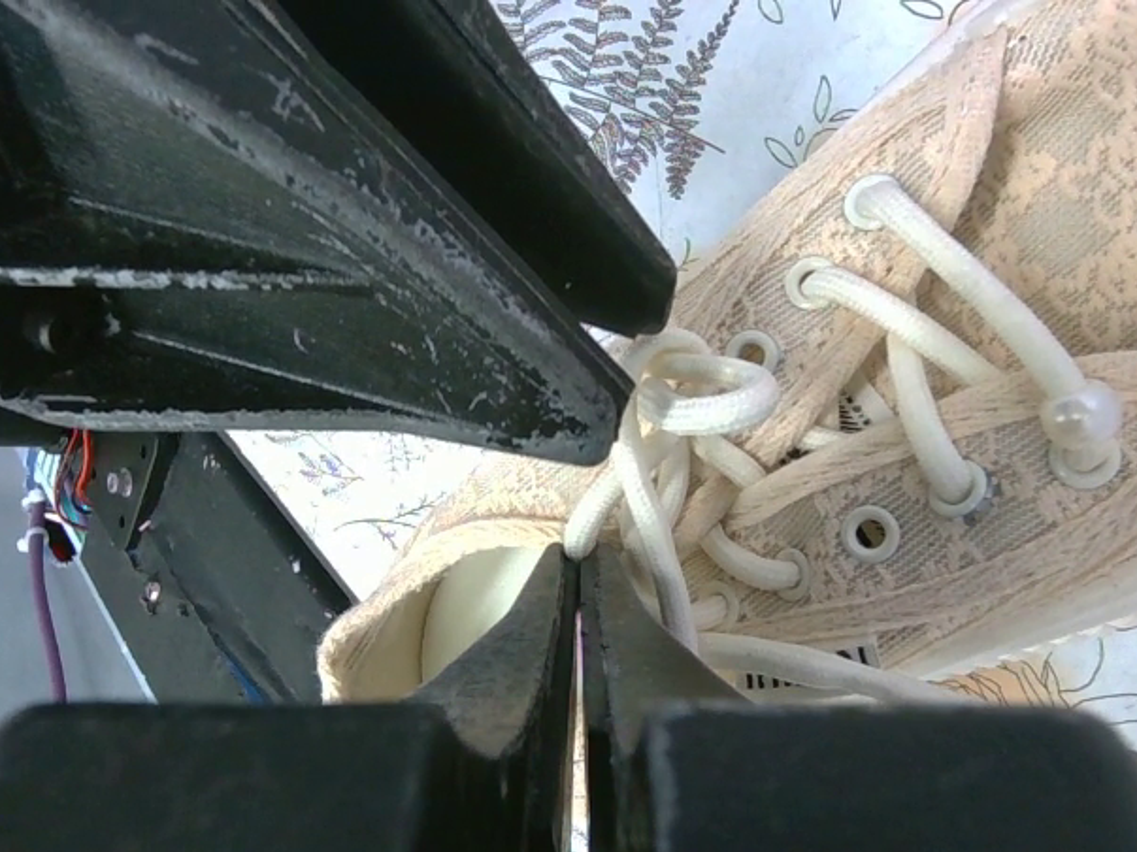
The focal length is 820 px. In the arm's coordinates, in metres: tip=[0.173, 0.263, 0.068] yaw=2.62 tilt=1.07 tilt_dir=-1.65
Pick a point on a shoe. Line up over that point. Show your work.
Shoe: pixel (1073, 227)
Spot straight below the gripper: (745, 542)
Gap right in the image ≈ 0.076 m
Gap up in the image ≈ 0.054 m
Image right, in the arm's axes = (cos(yaw), sin(yaw)) = (cos(2.62), sin(2.62)) = (-0.867, 0.498)
Image up, in the arm's axes = (-sin(yaw), cos(yaw)) = (-0.498, -0.867)
Move = gap right · image right + gap up · image up = 0.076 · (-0.867, 0.498) + 0.054 · (-0.498, -0.867) = (-0.093, -0.009) m
New position = tip + move = (0.173, 0.263) + (-0.093, -0.009) = (0.080, 0.254) m
Length of the move = √((-0.093)² + (-0.009)²) = 0.093 m
Lined up to begin with (within 0.02 m)? 0.093 ≥ 0.02, so no
